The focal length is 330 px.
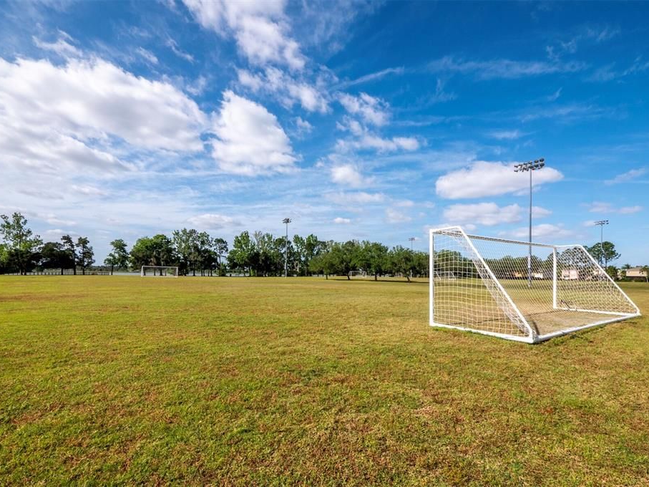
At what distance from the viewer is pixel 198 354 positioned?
5598 millimetres

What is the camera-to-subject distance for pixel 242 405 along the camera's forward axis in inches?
140

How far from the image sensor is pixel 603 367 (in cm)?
502

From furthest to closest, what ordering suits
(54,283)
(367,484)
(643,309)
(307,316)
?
(54,283) → (643,309) → (307,316) → (367,484)

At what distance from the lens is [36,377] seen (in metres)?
4.42

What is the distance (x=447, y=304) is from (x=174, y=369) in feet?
37.7

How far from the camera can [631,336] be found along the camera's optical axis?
739cm

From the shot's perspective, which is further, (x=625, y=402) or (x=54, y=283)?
(x=54, y=283)

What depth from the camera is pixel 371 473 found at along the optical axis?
96.2 inches

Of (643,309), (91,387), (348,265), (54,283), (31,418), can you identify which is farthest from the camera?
(348,265)

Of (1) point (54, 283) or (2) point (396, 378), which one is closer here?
(2) point (396, 378)

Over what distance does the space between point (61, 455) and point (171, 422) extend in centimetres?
80

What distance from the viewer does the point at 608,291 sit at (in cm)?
1347

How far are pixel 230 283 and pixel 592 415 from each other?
34.7 m

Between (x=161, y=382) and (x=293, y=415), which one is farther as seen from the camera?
(x=161, y=382)

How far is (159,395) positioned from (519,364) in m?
5.20

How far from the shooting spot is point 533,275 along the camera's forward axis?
15.0 m

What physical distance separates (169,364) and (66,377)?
121 centimetres

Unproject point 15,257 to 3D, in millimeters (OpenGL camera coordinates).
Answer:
(-61046, -2889, -67316)

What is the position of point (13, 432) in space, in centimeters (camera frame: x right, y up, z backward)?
(-275, -168, -302)

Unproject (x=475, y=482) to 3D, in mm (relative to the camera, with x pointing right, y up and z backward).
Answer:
(1100, -1739, -2350)

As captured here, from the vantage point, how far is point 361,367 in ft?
16.3

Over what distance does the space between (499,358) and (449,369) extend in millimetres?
1283
